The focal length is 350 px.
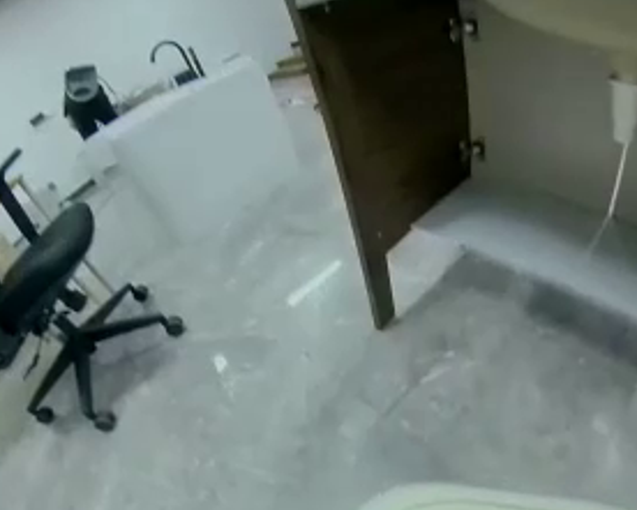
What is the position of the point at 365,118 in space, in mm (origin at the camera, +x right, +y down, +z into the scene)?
(82, -243, 640)

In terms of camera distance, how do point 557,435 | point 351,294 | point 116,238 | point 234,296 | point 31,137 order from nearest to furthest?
point 557,435 < point 351,294 < point 234,296 < point 116,238 < point 31,137

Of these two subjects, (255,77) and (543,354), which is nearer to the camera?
(543,354)

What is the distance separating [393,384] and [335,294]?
1.214ft

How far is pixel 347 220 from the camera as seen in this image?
1.374 meters

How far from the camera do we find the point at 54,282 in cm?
77.7

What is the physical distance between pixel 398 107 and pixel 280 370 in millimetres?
664

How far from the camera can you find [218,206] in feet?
5.568

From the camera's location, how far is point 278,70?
5.283 meters

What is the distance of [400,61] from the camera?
0.655 metres

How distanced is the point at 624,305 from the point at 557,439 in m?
0.285

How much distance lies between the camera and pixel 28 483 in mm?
794

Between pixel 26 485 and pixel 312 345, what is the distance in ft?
3.673

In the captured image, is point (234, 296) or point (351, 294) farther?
point (234, 296)

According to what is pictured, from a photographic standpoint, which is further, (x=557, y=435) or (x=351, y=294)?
(x=351, y=294)

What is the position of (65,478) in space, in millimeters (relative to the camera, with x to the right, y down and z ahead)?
(-806, 631, 774)

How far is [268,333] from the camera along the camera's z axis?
1.000m

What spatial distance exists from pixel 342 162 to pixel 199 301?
2.759 feet

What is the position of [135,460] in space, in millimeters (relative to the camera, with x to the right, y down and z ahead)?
(-517, 531, 766)

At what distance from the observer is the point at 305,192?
5.526 ft

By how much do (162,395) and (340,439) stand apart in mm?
586

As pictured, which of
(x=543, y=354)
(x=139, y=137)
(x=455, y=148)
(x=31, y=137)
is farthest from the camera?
(x=31, y=137)

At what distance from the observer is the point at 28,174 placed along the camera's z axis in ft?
11.752
